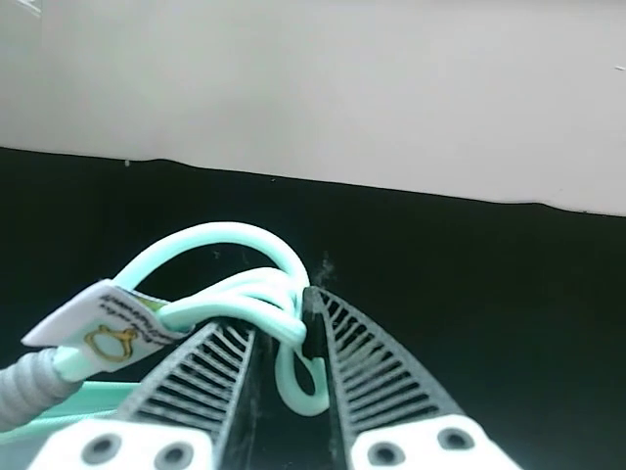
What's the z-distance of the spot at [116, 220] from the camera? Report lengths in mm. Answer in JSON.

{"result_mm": 462}

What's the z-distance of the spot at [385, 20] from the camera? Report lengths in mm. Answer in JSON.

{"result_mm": 308}

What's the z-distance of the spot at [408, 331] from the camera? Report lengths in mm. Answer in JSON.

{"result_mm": 380}

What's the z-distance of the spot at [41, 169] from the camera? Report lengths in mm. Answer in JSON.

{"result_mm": 512}

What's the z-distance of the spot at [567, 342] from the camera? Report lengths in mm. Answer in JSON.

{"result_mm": 367}

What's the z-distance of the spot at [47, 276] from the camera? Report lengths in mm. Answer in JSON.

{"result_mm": 427}

